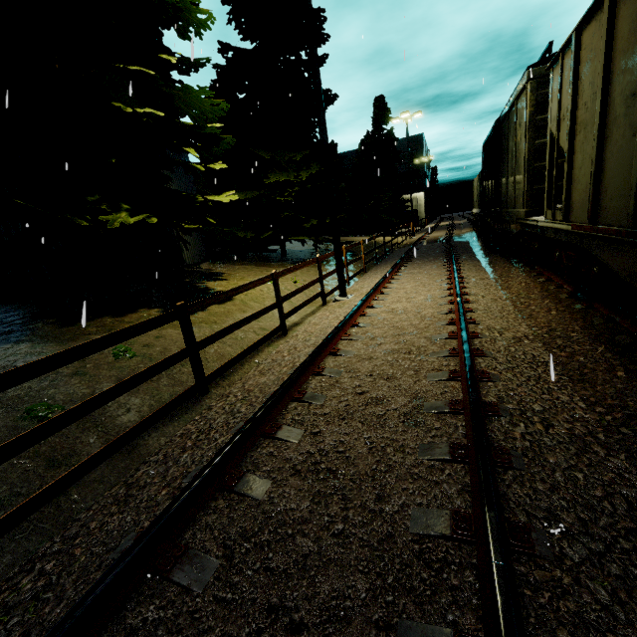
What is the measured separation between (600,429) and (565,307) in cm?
367

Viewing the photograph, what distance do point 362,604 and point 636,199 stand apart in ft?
15.1

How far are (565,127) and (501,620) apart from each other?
7.15m

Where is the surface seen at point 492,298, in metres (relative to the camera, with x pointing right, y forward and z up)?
(3.88, 7.11, 0.46)

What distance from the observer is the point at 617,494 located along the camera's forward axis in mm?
2195

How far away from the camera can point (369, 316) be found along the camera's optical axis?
687cm

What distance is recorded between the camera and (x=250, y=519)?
236 cm

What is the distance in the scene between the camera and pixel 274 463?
289cm

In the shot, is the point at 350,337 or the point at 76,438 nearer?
the point at 76,438

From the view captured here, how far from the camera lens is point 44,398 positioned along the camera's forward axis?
13.0ft

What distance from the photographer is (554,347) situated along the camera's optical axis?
175 inches

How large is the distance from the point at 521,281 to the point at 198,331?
778 cm

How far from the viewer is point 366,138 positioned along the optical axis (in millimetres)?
35750

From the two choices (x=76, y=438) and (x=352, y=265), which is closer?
(x=76, y=438)

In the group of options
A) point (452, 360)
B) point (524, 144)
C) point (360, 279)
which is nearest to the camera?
point (452, 360)

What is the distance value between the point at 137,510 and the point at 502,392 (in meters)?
3.63

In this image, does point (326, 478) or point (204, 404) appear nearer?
point (326, 478)

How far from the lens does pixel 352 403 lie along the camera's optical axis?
368 centimetres

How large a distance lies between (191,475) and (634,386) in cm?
445

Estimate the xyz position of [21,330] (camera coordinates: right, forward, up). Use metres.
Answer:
(-5.61, 6.01, -0.23)

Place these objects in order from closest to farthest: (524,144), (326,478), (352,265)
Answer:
(326,478) → (524,144) → (352,265)

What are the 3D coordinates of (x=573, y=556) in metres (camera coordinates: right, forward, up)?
(1.44, 1.80, -1.35)

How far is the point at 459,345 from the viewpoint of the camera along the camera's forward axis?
4637 millimetres
